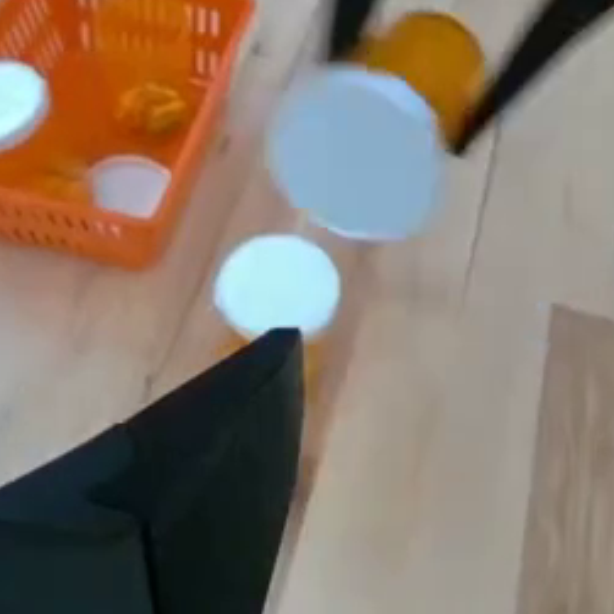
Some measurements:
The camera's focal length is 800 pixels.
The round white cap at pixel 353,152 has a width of 4.4 cm.
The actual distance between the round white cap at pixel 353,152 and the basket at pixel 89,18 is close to 28.0 cm.
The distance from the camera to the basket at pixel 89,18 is 41.3 cm.
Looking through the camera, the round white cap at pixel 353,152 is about 19.7 cm away.
